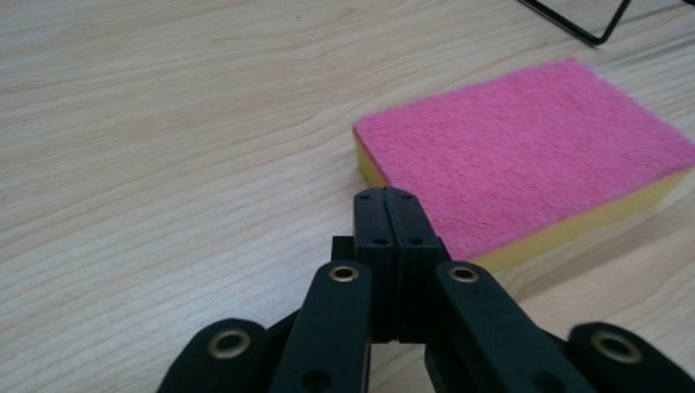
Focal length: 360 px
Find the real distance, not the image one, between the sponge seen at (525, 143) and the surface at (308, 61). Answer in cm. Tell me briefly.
They're about 13.5 centimetres apart.
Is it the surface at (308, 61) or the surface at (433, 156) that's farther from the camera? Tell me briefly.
The farther one is the surface at (308, 61).
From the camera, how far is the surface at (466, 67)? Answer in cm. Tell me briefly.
Estimated at 20.9 centimetres.
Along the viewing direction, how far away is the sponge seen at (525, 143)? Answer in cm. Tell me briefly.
Roughly 13.6 centimetres from the viewpoint.
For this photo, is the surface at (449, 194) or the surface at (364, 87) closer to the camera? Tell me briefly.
I'd say the surface at (449, 194).
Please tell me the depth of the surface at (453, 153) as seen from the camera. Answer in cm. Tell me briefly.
Its depth is about 13.4 centimetres.
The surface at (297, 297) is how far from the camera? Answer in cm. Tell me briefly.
About 13.0 centimetres.
